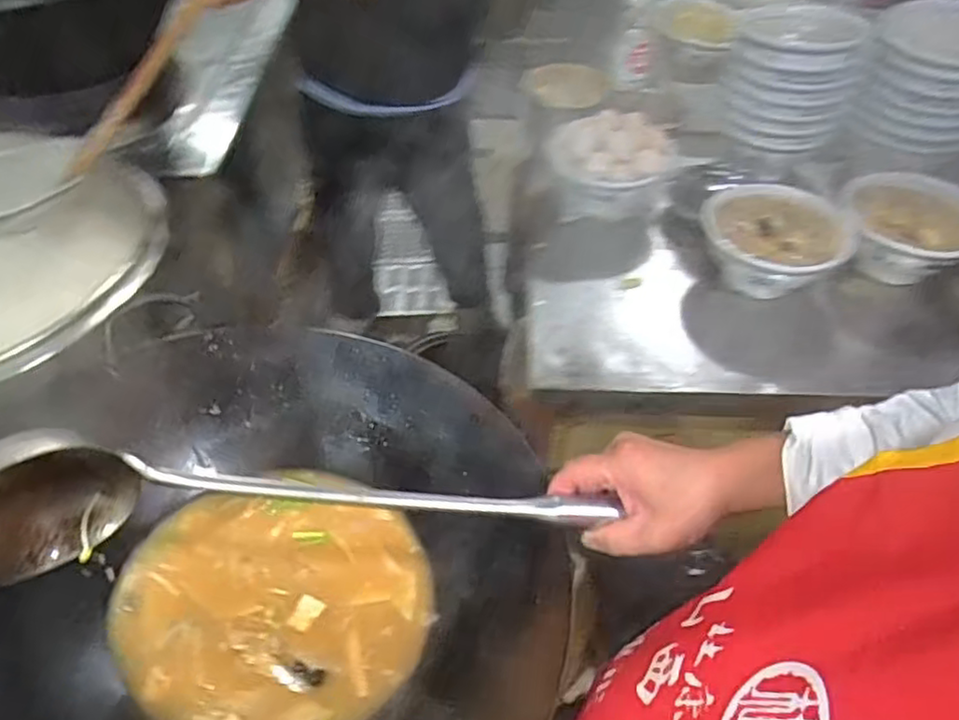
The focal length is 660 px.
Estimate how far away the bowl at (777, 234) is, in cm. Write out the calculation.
Edges: (704, 236), (856, 236)
Actual size ≈ 23.7 cm
Size in pixels = 856 − 704 = 152 px
Distance = focal length × actual size / size in pixels = 660 × 23.7 / 152 = 102.9 cm
